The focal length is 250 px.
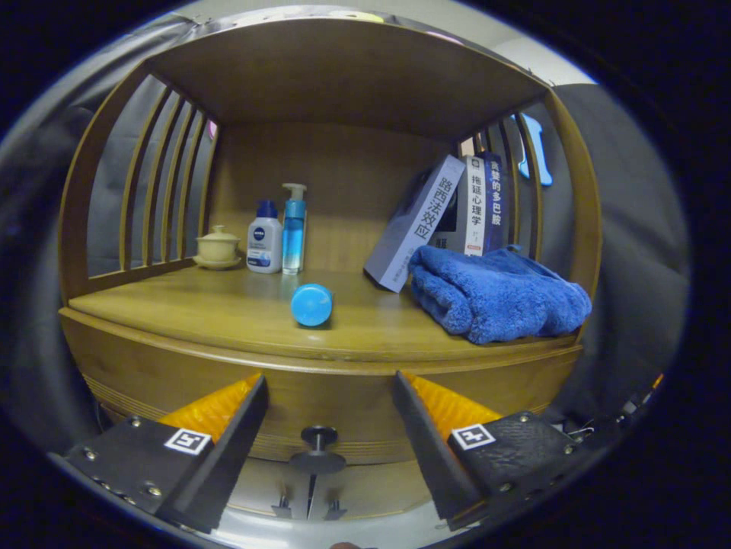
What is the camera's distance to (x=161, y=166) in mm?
238

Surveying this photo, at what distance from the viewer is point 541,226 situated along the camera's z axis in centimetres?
27.1

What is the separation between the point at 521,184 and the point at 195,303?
46.0cm

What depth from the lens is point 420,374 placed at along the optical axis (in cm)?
14.7

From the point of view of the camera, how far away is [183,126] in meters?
0.258

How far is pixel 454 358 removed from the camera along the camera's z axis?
0.540ft

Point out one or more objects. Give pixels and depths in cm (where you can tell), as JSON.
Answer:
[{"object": "taller clear blue pump bottle", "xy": [295, 229]}, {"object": "white bottle", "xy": [265, 237], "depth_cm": 37.9}, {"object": "drawer", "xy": [326, 426], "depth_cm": 14.1}, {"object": "pale lidded cup", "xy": [218, 246], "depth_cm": 36.4}, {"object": "countertop", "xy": [220, 313], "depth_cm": 18.7}, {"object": "folded blue towel", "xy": [498, 294], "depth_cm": 17.3}]

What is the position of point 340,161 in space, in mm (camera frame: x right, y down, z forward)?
(-44, -271, 469)

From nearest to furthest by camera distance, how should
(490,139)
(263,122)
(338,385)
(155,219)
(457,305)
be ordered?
(338,385), (457,305), (155,219), (490,139), (263,122)

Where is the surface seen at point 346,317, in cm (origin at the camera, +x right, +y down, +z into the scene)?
(-1.7, 4.5, 22.3)

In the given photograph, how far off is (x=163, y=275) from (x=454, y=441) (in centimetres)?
40.7

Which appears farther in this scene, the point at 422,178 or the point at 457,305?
the point at 422,178

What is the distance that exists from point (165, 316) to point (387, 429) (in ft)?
0.670

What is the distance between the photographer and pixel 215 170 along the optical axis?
0.422 meters

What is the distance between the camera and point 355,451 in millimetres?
148

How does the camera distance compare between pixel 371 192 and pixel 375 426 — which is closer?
pixel 375 426

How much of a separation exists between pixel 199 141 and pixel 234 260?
28.0cm

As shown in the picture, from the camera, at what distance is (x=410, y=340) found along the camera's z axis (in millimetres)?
182
